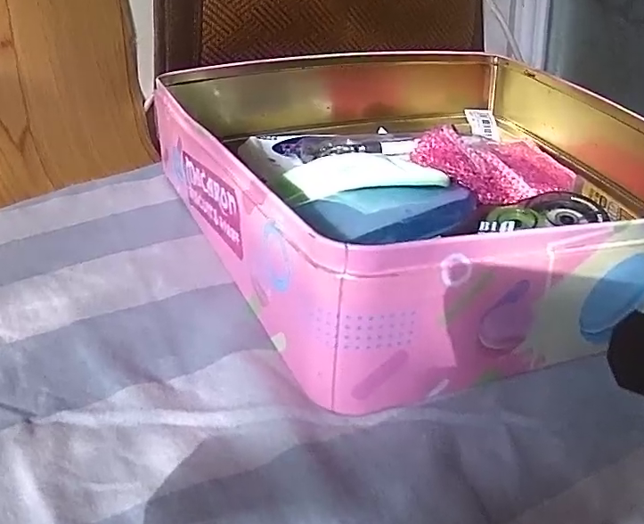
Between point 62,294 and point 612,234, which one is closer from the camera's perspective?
point 612,234

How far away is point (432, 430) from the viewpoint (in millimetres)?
248

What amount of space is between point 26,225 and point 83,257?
0.257ft

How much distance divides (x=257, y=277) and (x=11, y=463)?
13.4 cm

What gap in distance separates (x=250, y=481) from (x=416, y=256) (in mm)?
97

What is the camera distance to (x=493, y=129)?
0.529 meters

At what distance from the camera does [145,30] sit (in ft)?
1.693

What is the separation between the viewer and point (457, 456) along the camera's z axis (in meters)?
0.237

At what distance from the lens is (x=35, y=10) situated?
453 millimetres

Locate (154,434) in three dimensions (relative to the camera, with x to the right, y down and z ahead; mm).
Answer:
(-62, 64, 236)

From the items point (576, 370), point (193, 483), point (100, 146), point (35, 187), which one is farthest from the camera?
point (100, 146)

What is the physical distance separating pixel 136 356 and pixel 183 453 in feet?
0.212

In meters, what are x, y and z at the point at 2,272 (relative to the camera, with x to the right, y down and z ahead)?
(-0.179, 0.001, 0.345)

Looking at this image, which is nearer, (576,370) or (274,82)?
(576,370)

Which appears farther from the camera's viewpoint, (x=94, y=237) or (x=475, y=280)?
(x=94, y=237)

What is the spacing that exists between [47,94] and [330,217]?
30.3 cm

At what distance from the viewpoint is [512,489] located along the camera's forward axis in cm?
22.5

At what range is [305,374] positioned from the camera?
260 millimetres

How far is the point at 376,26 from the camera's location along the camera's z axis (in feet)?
2.040

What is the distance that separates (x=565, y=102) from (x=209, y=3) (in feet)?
0.960

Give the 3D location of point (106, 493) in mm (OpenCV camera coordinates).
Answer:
(-73, 79, 209)

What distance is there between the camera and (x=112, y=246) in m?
0.374

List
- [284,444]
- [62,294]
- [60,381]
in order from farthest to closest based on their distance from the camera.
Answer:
[62,294] > [60,381] > [284,444]
